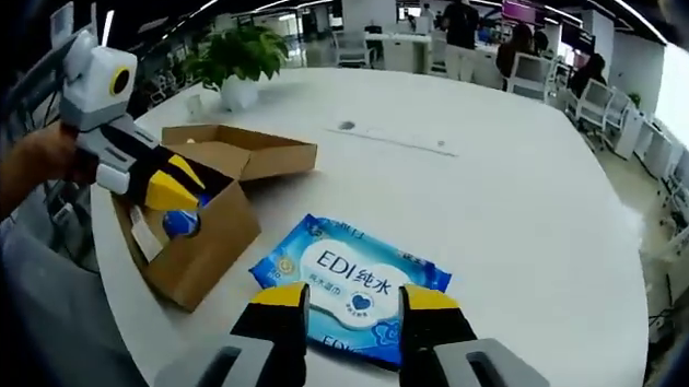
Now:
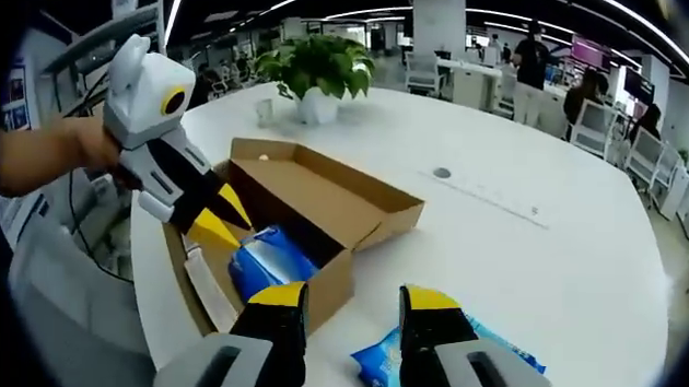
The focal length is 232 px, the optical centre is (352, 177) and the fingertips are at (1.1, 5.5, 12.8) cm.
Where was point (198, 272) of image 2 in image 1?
[141, 233]
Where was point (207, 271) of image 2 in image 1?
[147, 229]
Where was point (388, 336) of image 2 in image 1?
[276, 249]
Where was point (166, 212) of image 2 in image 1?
[123, 180]
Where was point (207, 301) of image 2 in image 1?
[146, 249]
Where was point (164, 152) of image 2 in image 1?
[115, 134]
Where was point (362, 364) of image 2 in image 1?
[255, 275]
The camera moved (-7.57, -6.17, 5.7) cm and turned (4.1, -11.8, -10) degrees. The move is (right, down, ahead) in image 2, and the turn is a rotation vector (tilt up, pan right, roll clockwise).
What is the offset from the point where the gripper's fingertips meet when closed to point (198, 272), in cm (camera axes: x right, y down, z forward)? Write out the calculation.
In image 1: (141, 233)
Lens distortion: too large to triangulate
Depth by eye ≈ 19.9 cm
Right of the camera ≈ -17.0 cm
Down from the camera ≈ 10.6 cm
Offset = (right, down, depth) - fingertips = (-17.0, 10.6, 19.9) - (1.1, 5.5, 12.8) = (-18.1, 5.1, 7.1) cm
Would the fingertips close on that exact spot? no
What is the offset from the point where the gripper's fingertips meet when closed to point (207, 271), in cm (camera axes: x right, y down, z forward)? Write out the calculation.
In image 1: (147, 229)
Lens distortion: too large to triangulate
Depth by eye ≈ 20.2 cm
Right of the camera ≈ -15.9 cm
Down from the camera ≈ 10.3 cm
Offset = (right, down, depth) - fingertips = (-15.9, 10.3, 20.2) - (1.1, 5.5, 12.8) = (-17.0, 4.8, 7.4) cm
Would the fingertips close on that exact spot? no
